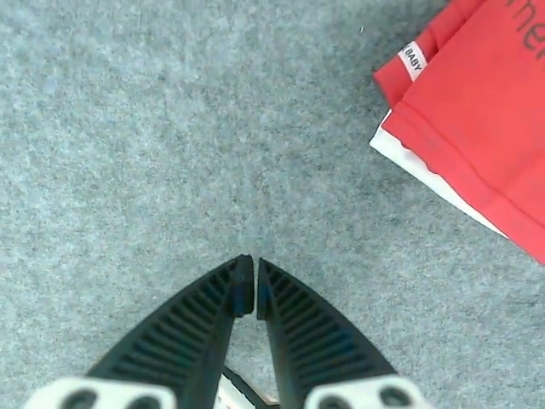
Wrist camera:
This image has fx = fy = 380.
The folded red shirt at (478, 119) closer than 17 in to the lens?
Yes

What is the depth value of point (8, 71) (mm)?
216 mm

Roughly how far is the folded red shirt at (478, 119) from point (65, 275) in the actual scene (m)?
0.266 m

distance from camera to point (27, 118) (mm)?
223 mm

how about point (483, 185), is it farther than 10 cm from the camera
Yes

